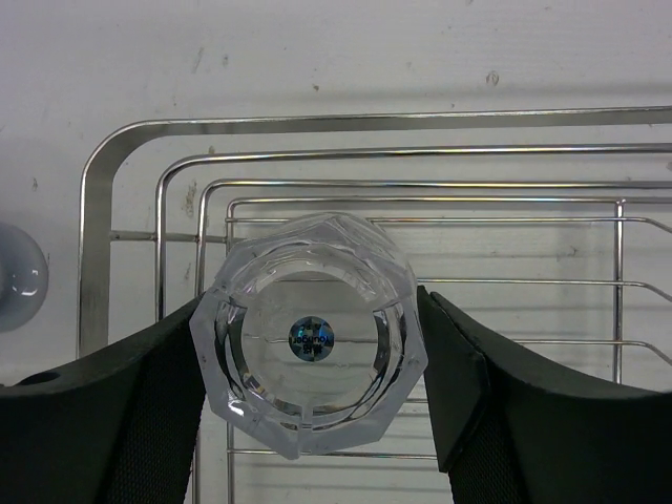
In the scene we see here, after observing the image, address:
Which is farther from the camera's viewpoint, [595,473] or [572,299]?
[572,299]

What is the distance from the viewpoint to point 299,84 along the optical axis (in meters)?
0.231

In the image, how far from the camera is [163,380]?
0.326 ft

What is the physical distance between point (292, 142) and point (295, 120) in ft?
0.378

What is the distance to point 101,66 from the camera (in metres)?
0.236

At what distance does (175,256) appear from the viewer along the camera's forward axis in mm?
234

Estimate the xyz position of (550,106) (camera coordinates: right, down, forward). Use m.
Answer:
(0.114, -0.082, 0.222)

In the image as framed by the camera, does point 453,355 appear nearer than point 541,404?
No

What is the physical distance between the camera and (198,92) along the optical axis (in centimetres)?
23.3

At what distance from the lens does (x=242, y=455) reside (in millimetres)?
232

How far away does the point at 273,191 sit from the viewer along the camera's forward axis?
0.231 meters

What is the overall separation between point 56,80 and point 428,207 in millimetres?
229

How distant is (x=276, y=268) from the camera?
0.121m

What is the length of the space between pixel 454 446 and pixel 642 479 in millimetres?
61

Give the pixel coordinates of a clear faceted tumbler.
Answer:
(310, 348)

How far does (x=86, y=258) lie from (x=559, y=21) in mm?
255

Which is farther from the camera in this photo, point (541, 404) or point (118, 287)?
point (118, 287)

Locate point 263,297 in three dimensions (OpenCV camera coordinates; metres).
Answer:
(-0.023, 0.012, 0.121)
